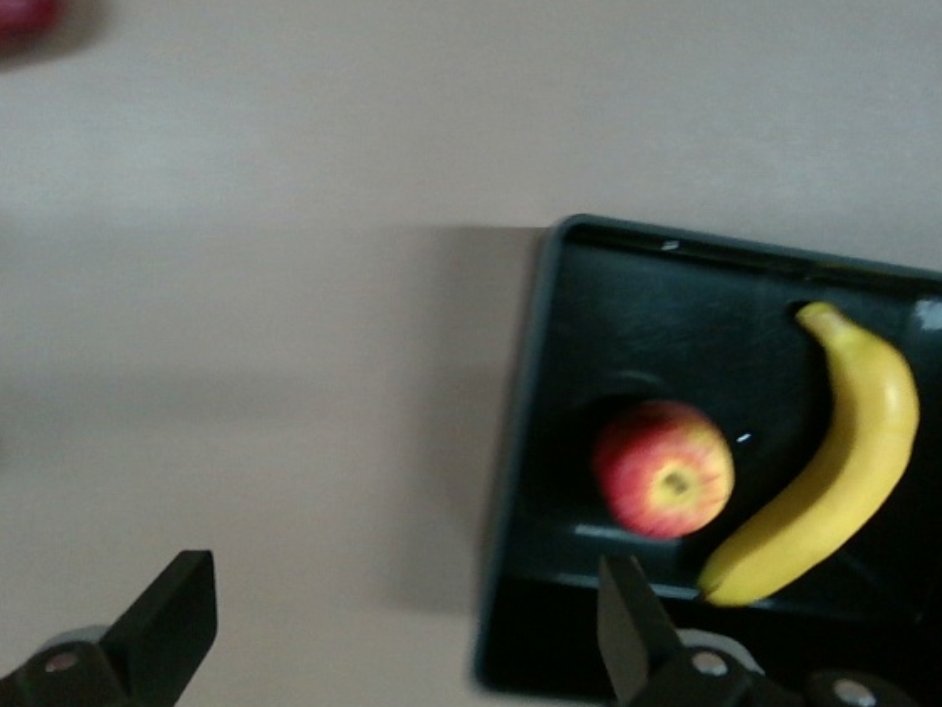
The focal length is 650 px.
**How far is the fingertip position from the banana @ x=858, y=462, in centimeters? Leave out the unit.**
31.8

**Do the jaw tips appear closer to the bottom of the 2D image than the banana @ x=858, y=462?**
yes

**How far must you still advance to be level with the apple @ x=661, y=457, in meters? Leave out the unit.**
0.173

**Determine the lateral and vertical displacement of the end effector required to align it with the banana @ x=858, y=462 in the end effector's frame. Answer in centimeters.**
24.4 to the right, 2.4 down

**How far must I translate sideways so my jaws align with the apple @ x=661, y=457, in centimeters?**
12.1 to the right

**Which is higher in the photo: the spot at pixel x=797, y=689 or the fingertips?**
the fingertips

